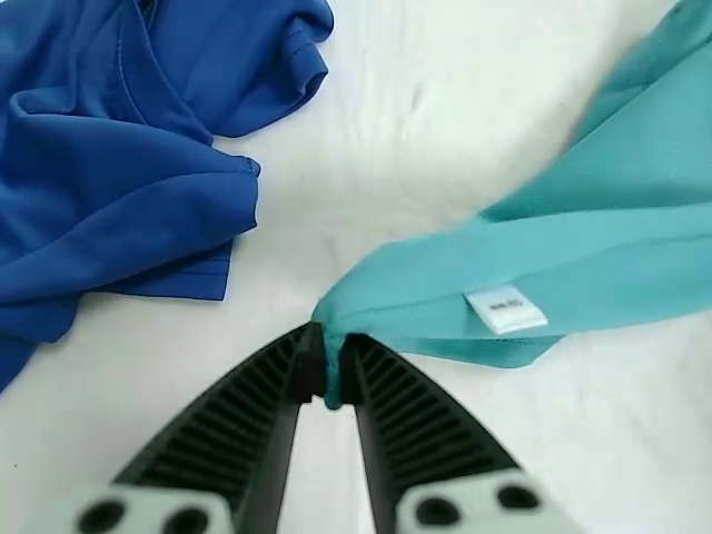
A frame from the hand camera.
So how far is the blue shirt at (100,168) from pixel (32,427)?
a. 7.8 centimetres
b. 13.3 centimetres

b. 13.3 centimetres

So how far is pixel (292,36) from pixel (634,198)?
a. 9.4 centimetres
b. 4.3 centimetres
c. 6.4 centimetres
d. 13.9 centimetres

d. 13.9 centimetres

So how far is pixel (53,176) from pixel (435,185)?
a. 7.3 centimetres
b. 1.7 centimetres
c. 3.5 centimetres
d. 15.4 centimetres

d. 15.4 centimetres

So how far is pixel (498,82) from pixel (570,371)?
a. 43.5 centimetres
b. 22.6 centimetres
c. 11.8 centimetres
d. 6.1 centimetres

c. 11.8 centimetres

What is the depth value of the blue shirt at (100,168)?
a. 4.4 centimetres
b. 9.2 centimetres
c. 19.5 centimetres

c. 19.5 centimetres

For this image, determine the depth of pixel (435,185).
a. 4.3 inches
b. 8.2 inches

b. 8.2 inches

